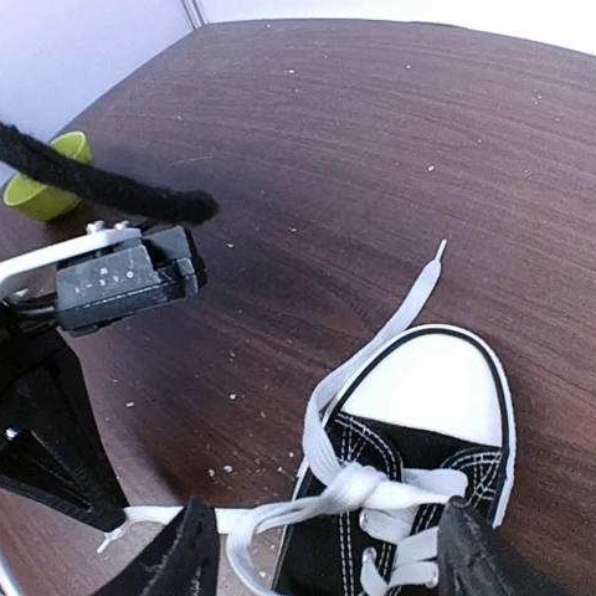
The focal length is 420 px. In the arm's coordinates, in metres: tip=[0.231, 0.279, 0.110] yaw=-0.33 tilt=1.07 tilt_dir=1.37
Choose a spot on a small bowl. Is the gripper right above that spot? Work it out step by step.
Small bowl: pixel (41, 201)
Going straight down, the gripper lands at: (365, 536)
Gap right in the image: about -0.295 m
Gap up in the image: about 0.276 m
Image right, in the arm's axes = (cos(yaw), sin(yaw)) = (cos(-0.33), sin(-0.33)) = (0.946, -0.324)
Image up, in the arm's axes = (-sin(yaw), cos(yaw)) = (0.324, 0.946)
Move = gap right * image right + gap up * image up = -0.295 * (0.946, -0.324) + 0.276 * (0.324, 0.946) = (-0.190, 0.357) m
Goal = tip + move = (0.231, 0.279) + (-0.190, 0.357) = (0.041, 0.636) m
Distance to move = sqrt((-0.190)^2 + 0.357^2) = 0.404 m
Lined up (within 0.02 m)? 0.404 >= 0.02, so no
